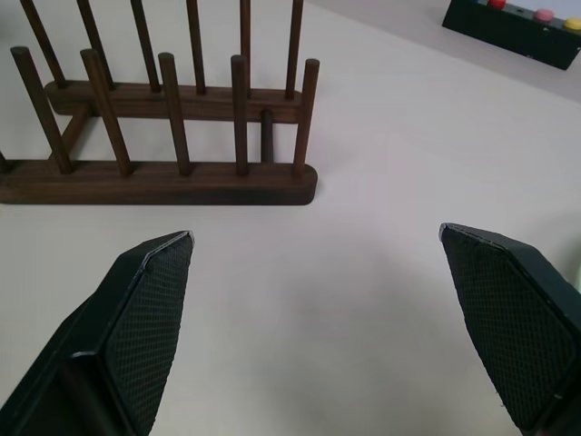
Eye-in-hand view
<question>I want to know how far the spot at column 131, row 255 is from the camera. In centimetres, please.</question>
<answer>About 7.6 cm.</answer>
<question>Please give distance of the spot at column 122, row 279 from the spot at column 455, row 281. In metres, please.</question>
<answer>Around 0.082 m, point to point.</answer>
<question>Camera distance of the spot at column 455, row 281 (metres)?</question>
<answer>I'd say 0.096 m.</answer>
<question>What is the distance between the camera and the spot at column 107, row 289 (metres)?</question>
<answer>It's about 0.066 m away.</answer>
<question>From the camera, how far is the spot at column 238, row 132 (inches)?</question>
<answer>Looks like 8.0 in.</answer>
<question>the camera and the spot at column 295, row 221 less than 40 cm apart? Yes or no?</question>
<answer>Yes</answer>
